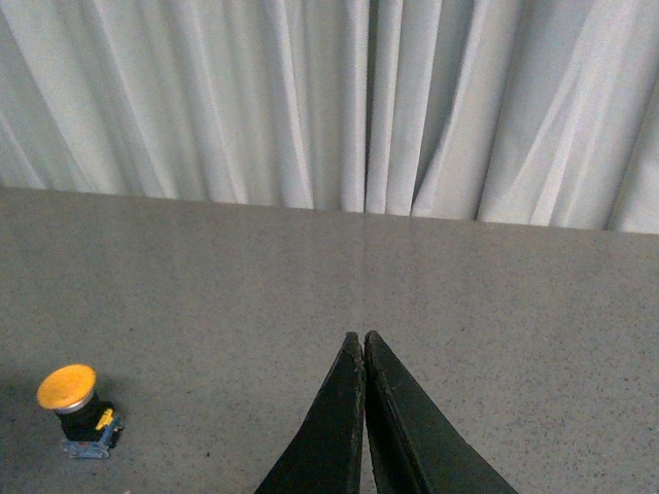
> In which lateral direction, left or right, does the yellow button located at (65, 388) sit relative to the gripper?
left
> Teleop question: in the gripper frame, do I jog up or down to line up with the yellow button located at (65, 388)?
down
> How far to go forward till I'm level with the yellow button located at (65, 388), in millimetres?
131 millimetres
